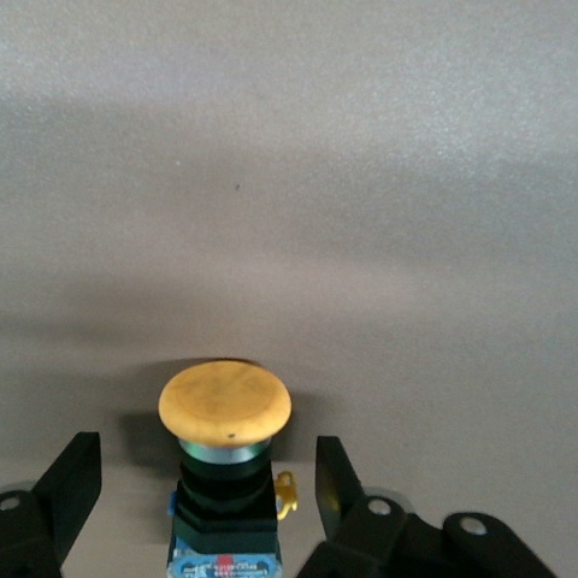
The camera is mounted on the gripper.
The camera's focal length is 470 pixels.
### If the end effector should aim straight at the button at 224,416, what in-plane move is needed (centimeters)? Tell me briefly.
It needs 0.7 cm to the right and 3.1 cm up.

